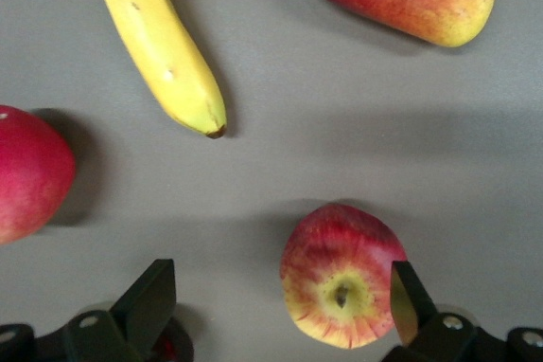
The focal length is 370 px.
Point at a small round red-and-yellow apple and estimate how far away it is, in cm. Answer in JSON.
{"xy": [36, 157], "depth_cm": 20.1}
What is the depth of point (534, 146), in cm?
22.8
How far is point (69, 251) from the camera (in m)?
0.252
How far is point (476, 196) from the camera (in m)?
0.233
